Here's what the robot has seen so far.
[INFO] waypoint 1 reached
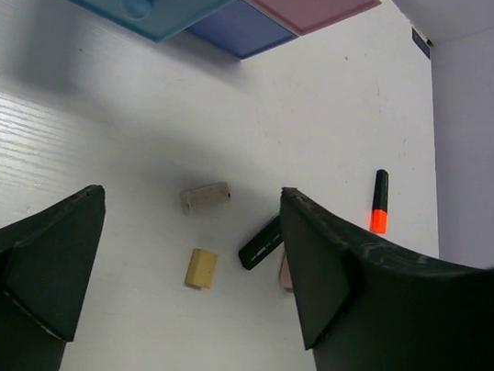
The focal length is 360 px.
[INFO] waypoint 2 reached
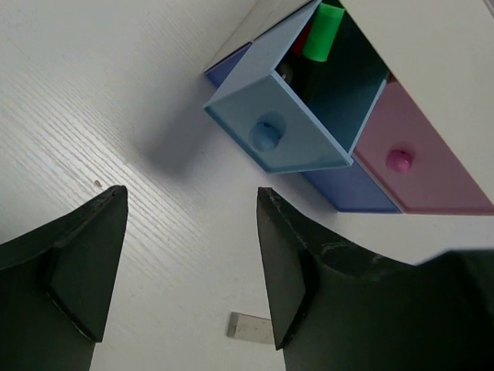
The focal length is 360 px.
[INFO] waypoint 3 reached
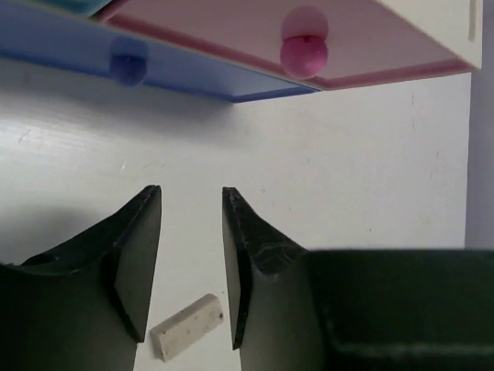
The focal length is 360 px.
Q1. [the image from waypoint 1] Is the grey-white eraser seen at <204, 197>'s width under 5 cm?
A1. Yes.

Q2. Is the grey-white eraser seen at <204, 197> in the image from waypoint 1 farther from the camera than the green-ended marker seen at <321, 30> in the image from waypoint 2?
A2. Yes.

